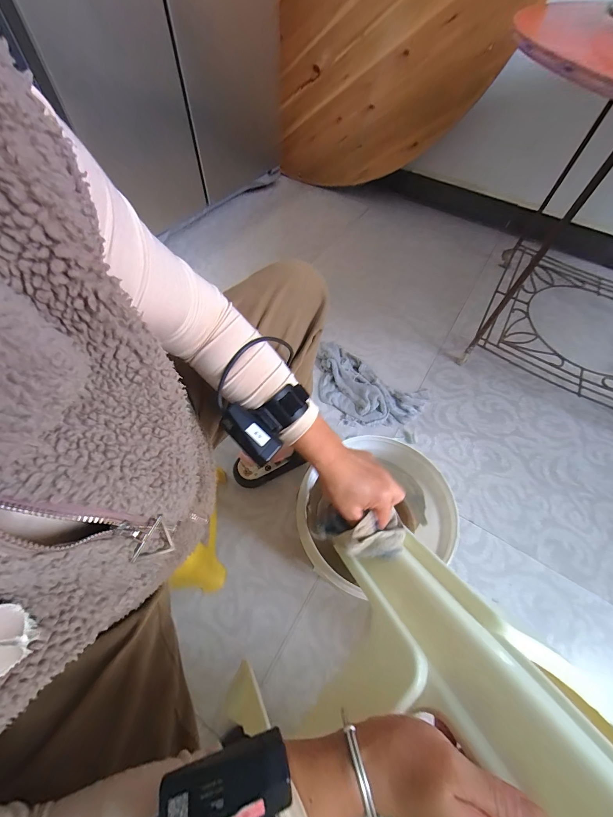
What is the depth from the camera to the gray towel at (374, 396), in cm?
88.9
